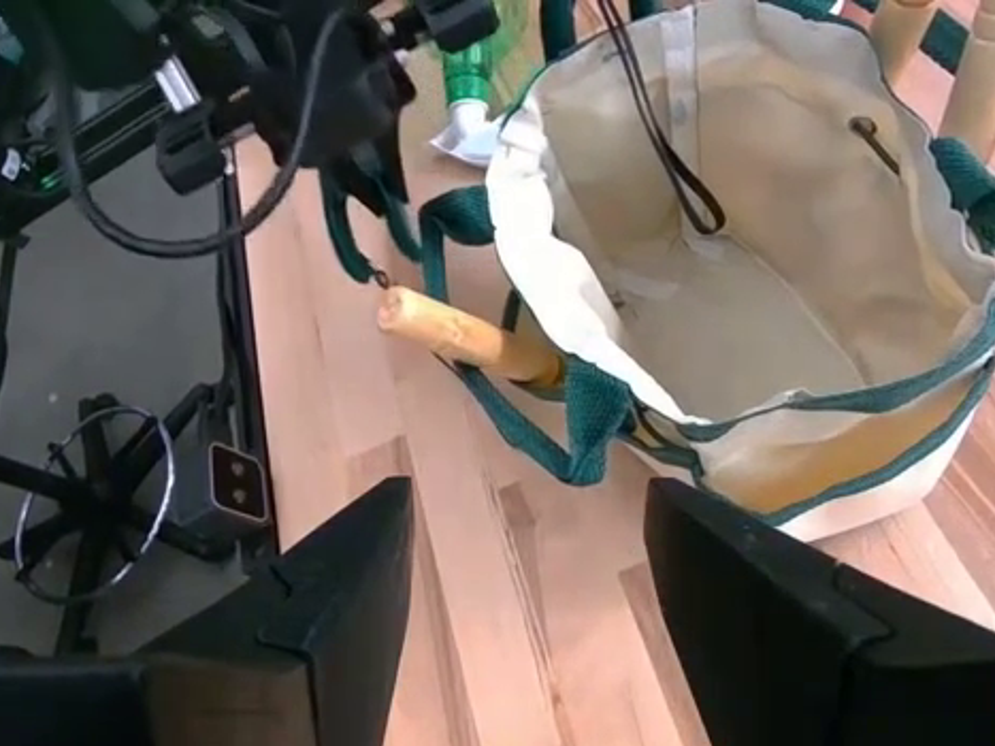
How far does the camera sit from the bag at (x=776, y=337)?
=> 345 mm
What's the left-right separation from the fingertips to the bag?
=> 140 mm right
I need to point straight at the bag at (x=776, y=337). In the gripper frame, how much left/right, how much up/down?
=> 140 mm right, 44 mm down
